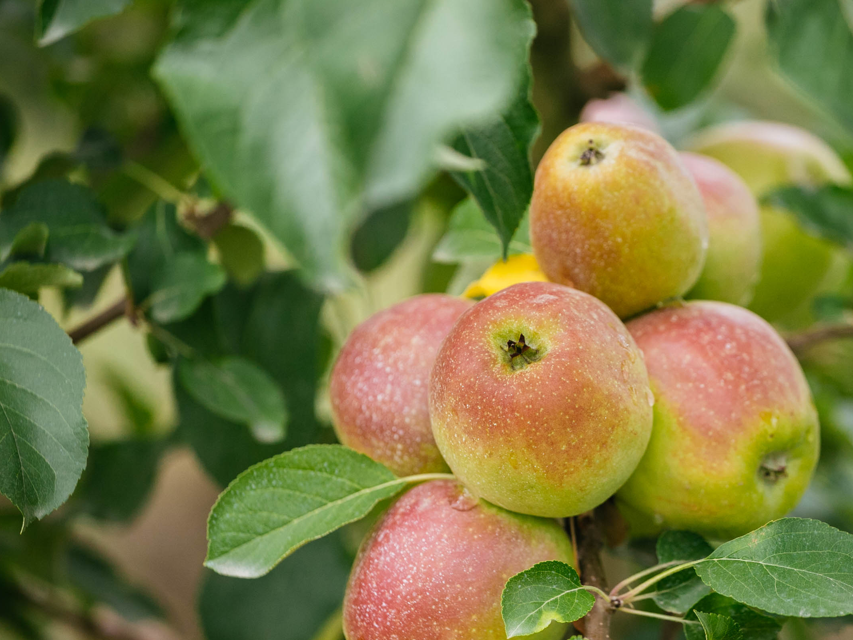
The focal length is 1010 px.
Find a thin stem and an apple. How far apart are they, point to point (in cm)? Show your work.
Thin stem: pixel (658, 577), depth ≈ 30.5 cm
Apple: pixel (540, 399), depth ≈ 28.1 cm
Offset across the image ≈ 6.5 cm
Depth offset = 30.5 − 28.1 = 2.4 cm
Straight-line distance = √(offset across the image² + depth offset²) = √(6.5² + 2.4²) = 6.9 cm
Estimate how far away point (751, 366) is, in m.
0.32
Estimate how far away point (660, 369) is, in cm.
31.7
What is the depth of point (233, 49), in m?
0.23
